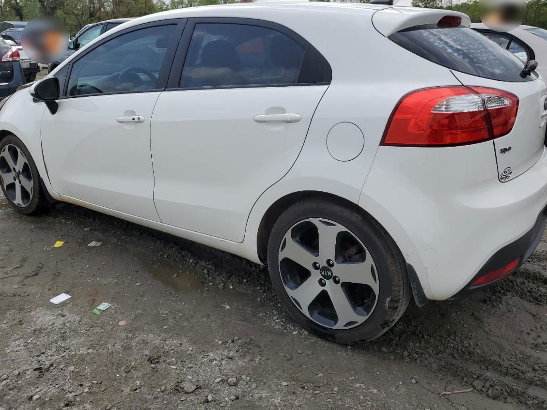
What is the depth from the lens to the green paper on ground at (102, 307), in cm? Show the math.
Edges: (93, 313), (109, 303)
True span across the line of sight: about 10.7 cm
Span in pixels = sqrt((109 - 93)^2 + (313 - 303)^2) = 19 px
Focal length: about 490 px
Distance from the camera = focal length * true span / span in pixels = 490 * 10.7 / 19 = 275.9 cm
